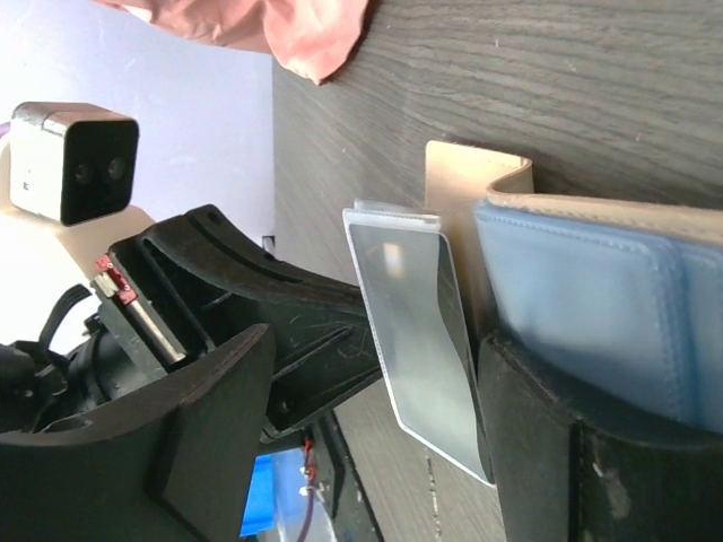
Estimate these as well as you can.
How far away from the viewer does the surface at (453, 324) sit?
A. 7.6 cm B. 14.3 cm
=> B
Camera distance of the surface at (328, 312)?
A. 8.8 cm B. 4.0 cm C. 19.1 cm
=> C
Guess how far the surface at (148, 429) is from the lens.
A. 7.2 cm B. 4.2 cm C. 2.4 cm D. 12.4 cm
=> A
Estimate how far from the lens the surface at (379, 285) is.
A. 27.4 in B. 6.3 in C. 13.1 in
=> B
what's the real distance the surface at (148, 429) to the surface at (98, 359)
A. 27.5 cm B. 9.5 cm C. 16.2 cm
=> C
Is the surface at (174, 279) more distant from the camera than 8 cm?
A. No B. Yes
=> B
